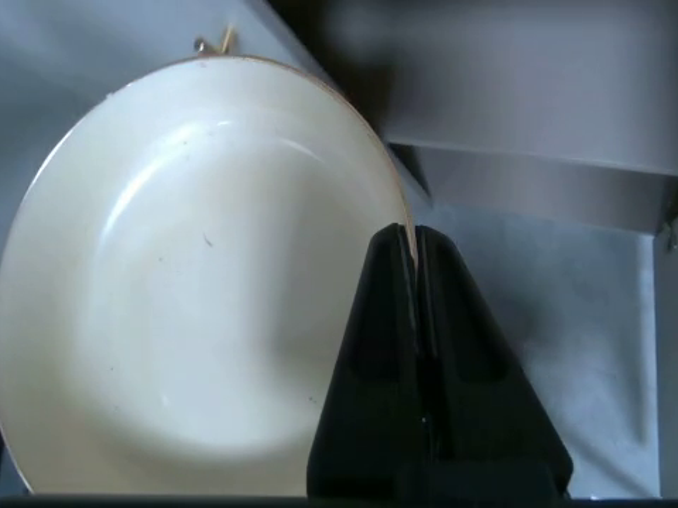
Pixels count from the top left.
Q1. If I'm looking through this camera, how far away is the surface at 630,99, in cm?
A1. 44.4 centimeters

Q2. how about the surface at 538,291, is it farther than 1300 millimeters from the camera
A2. Nope

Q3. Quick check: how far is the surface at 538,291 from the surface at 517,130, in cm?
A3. 48.6 centimeters

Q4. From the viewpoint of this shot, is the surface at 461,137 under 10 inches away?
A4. Nope

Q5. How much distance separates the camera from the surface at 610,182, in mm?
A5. 706 millimeters

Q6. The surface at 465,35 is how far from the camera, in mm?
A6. 509 millimeters

